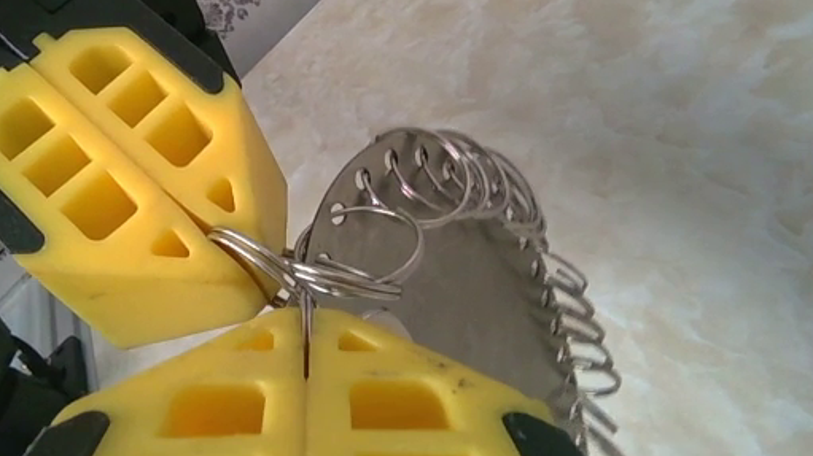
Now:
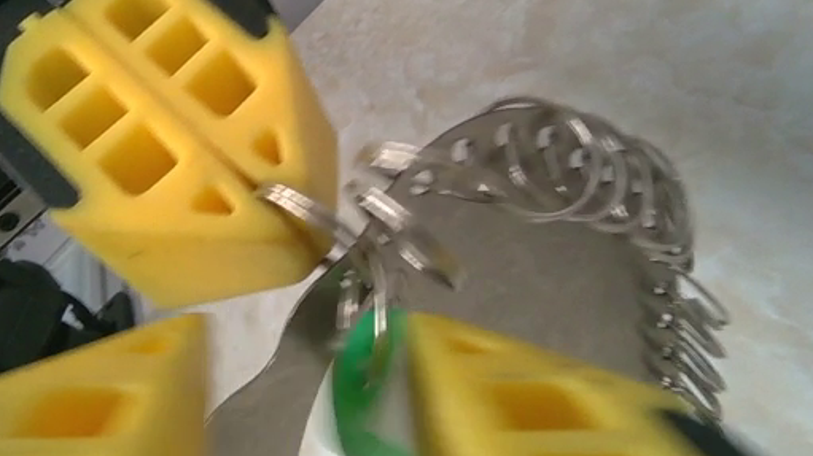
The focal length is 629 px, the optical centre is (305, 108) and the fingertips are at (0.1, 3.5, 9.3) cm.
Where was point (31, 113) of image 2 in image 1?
out of view
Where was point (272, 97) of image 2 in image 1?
[226, 149]
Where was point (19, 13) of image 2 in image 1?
out of view
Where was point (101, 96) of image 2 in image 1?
[65, 146]
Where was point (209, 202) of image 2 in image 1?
[167, 246]
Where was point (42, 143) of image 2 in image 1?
[8, 191]
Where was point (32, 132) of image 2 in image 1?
out of view
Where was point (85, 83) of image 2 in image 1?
[50, 134]
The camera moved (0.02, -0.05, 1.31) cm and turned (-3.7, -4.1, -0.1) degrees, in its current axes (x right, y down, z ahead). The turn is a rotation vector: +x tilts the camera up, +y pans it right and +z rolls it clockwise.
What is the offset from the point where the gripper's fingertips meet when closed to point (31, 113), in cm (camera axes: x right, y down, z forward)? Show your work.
Match in image 1: out of view, so can't triangulate
Depth ≈ 10.5 cm
Right of the camera = (x − centre x) × depth / focal length = (31 − 305) × 10.5 / 629 = -4.6 cm
Down from the camera = (y − centre y) × depth / focal length = (113 − 108) × 10.5 / 629 = 0.1 cm
From the fingertips = (right, down, depth) − fingertips = (-4.6, 0.1, 10.5) − (0.1, 3.5, 9.3) = (-4.7, -3.4, 1.2) cm
Would closing now pinch that exact spot? no
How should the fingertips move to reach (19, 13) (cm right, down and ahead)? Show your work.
Match in image 1: out of view, so can't triangulate
Depth ≈ 12.0 cm
Right of the camera = (x − centre x) × depth / focal length = (19 − 305) × 12.0 / 629 = -5.5 cm
Down from the camera = (y − centre y) × depth / focal length = (13 − 108) × 12.0 / 629 = -1.8 cm
From the fingertips = (right, down, depth) − fingertips = (-5.5, -1.8, 12.0) − (0.1, 3.5, 9.3) = (-5.6, -5.3, 2.7) cm
Would closing now pinch that exact spot? no
